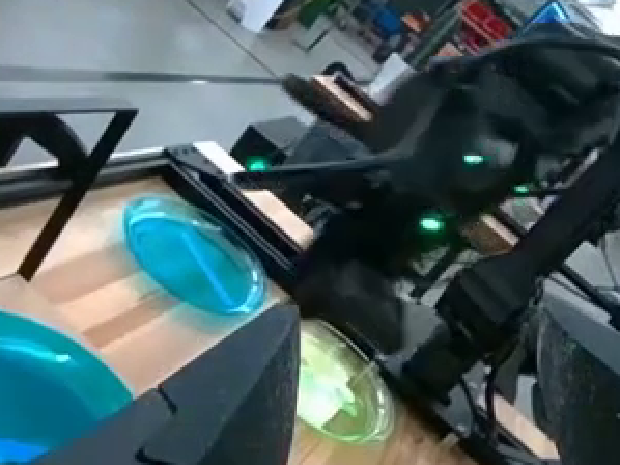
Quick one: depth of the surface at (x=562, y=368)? 3.6 in.
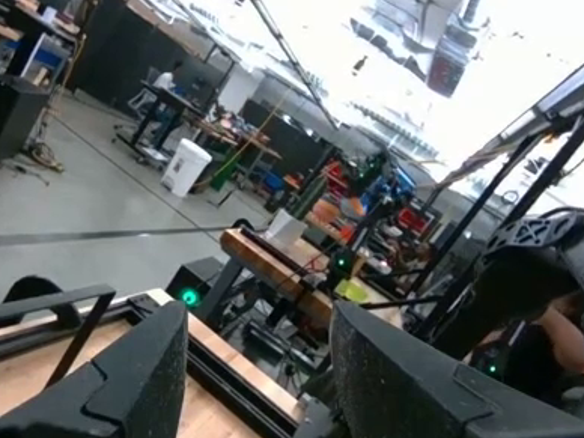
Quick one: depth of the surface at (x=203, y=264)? 94.1 in.
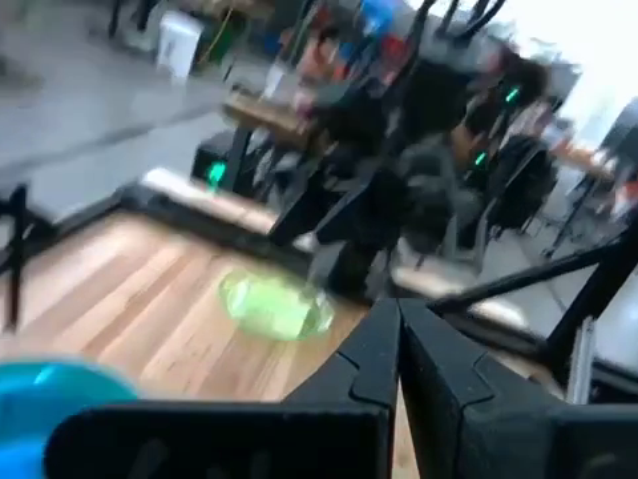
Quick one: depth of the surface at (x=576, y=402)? 23.9 in.
